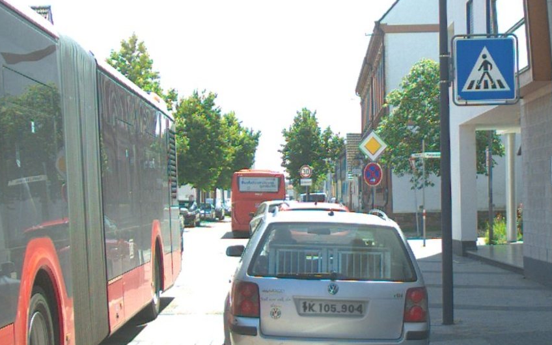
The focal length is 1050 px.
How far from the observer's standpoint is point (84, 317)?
8844 millimetres

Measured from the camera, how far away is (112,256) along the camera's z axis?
10.4m

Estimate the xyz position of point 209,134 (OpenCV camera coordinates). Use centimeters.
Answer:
(-460, -253, 7400)

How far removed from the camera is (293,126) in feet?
167

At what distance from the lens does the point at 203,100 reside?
74.6 meters

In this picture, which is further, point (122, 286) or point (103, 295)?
point (122, 286)

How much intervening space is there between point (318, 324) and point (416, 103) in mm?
35640

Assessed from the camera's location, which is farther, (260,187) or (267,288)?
(260,187)

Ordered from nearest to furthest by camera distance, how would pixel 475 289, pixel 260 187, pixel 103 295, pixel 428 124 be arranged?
pixel 103 295 < pixel 475 289 < pixel 428 124 < pixel 260 187

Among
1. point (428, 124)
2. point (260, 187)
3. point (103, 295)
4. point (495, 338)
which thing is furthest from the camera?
point (260, 187)

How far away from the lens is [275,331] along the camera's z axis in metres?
7.96

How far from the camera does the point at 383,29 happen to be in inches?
1974

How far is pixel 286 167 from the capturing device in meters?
51.3

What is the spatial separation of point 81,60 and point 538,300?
8047 mm

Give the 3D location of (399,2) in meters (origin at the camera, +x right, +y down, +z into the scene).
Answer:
(5.89, -7.73, 50.17)

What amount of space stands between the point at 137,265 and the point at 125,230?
94 centimetres

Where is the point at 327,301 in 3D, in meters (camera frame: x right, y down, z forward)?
(0.40, 0.94, 7.99)

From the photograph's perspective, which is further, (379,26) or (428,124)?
(379,26)

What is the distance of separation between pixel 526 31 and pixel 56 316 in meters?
10.2

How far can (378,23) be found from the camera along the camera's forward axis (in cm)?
5017

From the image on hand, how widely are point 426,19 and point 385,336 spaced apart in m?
43.4

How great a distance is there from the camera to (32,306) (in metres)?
7.07

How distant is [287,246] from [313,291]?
1.69ft
